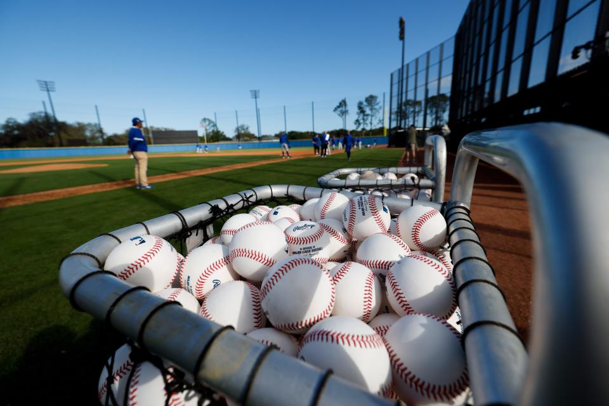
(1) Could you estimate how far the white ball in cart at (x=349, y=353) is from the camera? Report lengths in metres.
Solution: 0.250 meters
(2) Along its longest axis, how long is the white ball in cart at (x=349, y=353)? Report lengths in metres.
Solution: 0.073 meters
